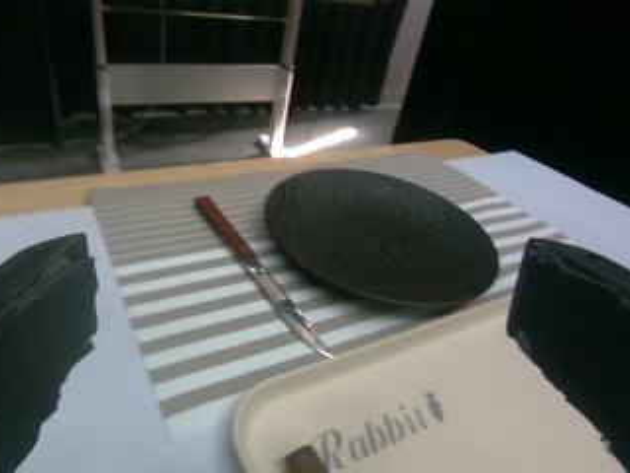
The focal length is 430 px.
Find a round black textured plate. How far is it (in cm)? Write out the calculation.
Pixel: (380, 235)
Edge pixels: (264, 205), (497, 270)
Span in pixels = √((497 - 264)² + (270 - 205)²) = 242 px
Physical span ≈ 20.3 cm
Distance = focal length · physical span / span in pixels = 430 · 20.3 / 242 = 36.1 cm
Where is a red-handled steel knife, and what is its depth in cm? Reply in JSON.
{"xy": [262, 274], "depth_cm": 33.8}
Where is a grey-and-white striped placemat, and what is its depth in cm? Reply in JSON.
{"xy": [189, 316], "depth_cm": 29.9}
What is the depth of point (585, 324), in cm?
7.2
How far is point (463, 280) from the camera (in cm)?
34.3
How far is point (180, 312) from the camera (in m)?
0.30
